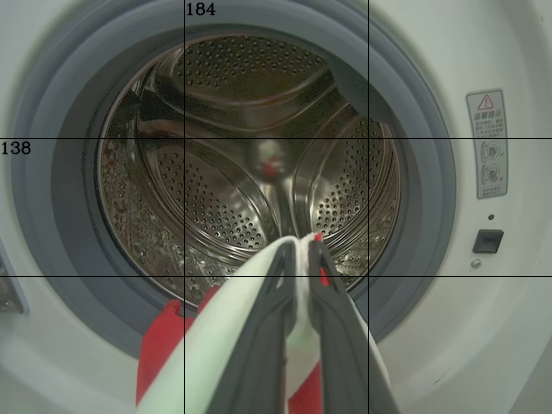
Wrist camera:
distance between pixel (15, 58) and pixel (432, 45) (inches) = 10
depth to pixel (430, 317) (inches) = 10
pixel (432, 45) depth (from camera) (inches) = 7
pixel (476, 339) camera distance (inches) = 9
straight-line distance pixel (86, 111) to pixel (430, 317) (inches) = 13
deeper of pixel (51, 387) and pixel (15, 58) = pixel (51, 387)
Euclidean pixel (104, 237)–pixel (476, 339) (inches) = 15
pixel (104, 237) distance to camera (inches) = 12
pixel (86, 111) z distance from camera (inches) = 8
